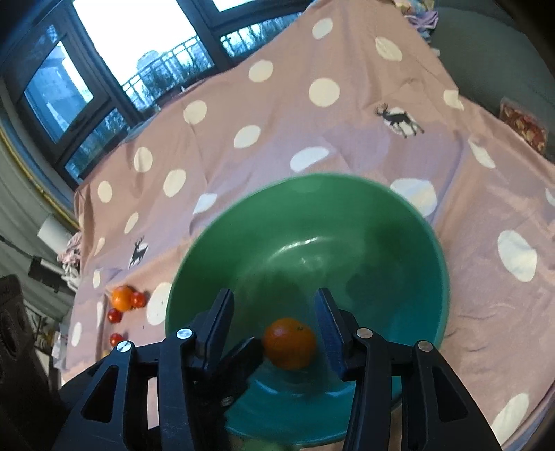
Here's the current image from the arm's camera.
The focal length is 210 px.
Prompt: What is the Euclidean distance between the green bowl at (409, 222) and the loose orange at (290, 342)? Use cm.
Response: 12.1

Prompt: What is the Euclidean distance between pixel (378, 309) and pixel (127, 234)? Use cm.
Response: 58.3

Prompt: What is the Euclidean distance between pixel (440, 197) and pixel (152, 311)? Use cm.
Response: 42.5

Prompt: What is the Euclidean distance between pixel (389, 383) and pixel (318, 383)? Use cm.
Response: 12.0

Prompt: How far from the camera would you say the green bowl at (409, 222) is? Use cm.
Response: 12.7

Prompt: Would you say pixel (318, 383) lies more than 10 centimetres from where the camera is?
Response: Yes

